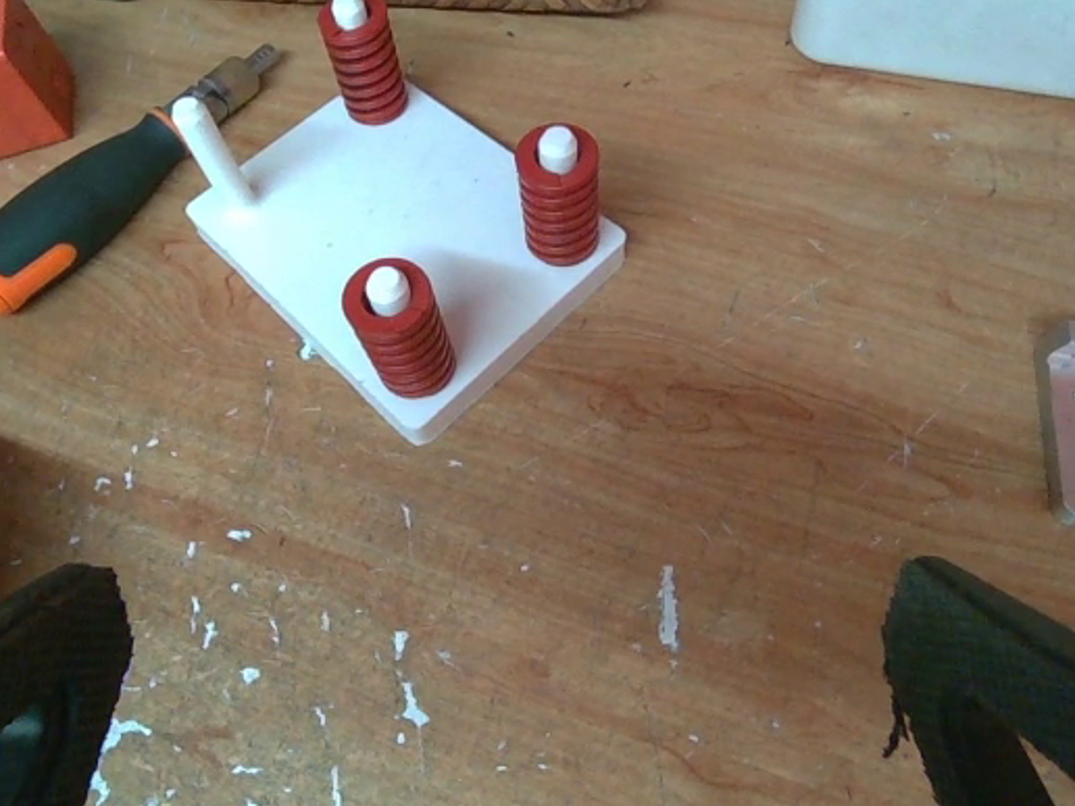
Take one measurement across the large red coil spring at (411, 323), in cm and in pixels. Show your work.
Real span ≈ 2.8 cm
Edge pixels: (364, 347), (438, 310)
Apparent span = √((438 - 364)² + (347 - 310)²) = 83 px
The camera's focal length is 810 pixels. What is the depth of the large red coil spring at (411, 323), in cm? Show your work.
Depth = focal length × real span / apparent span = 810 × 2.8 / 83 = 27.3 cm
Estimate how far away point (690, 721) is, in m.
0.251
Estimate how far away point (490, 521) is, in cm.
29.1
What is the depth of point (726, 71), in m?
0.394
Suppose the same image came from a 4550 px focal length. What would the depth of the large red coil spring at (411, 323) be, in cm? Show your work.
Depth = focal length × real span / apparent span = 4550 × 2.8 / 83 = 153.5 cm
